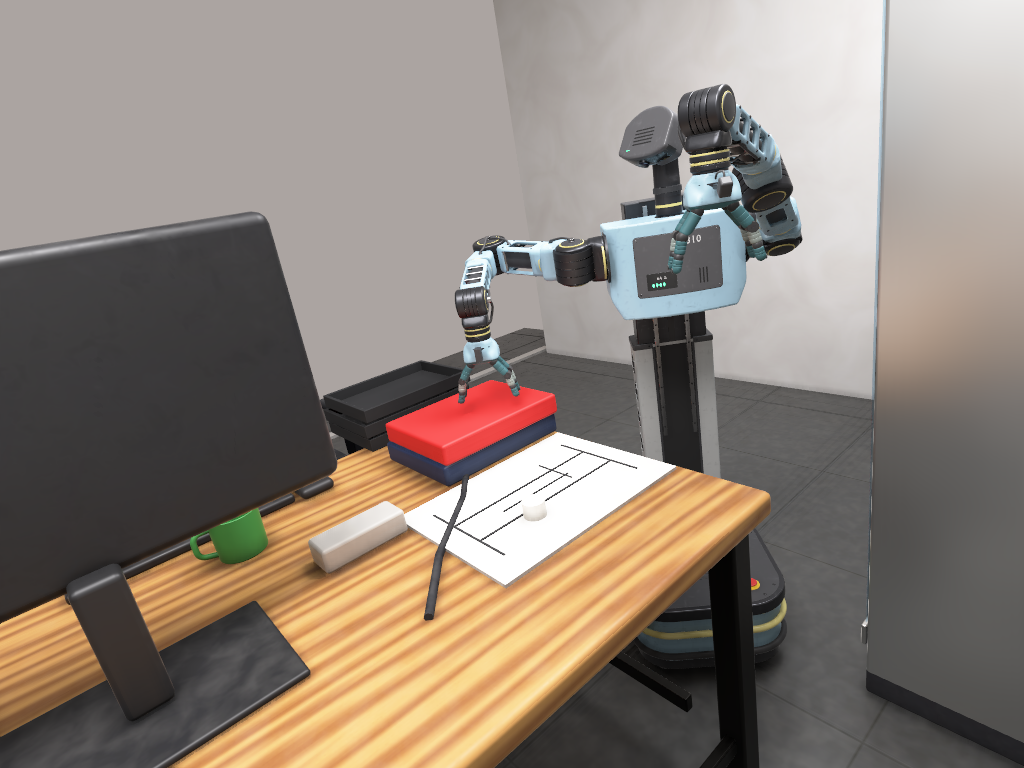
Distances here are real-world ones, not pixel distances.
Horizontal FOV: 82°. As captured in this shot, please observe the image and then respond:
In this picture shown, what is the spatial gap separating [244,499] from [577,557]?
526 mm

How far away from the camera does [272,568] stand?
43.47 inches

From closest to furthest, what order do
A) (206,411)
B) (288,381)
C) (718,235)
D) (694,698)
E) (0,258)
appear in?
(0,258)
(206,411)
(288,381)
(718,235)
(694,698)

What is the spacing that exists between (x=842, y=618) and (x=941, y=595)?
525mm

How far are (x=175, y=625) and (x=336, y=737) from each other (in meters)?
0.438

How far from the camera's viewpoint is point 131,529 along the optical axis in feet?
2.559

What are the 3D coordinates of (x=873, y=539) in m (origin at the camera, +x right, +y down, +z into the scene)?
(0.841, 0.362, 1.381)

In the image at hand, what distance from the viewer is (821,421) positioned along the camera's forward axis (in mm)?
2994

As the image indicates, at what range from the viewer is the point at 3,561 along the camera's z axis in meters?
0.698

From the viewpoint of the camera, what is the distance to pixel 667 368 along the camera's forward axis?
1639mm

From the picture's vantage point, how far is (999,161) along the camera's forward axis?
3.269ft

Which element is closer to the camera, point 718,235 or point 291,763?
point 291,763

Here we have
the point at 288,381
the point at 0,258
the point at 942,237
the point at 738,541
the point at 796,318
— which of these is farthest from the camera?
the point at 796,318

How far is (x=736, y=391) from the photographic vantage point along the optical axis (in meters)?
3.540

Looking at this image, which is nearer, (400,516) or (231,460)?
(231,460)

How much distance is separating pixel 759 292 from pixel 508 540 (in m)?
2.873

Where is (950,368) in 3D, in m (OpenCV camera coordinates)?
(0.849, -0.030, 1.150)

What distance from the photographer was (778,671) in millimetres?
1634

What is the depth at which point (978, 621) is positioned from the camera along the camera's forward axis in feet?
4.150

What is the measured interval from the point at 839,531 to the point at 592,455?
1.376 metres

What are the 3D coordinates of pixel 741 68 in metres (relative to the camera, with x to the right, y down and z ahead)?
(1.191, -1.637, 3.080)

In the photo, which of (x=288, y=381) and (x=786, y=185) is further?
(x=786, y=185)

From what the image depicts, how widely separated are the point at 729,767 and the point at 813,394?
98.31 inches
